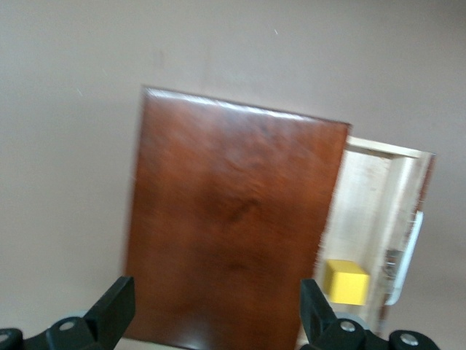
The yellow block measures 2.4in across.
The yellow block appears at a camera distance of 16.2in.
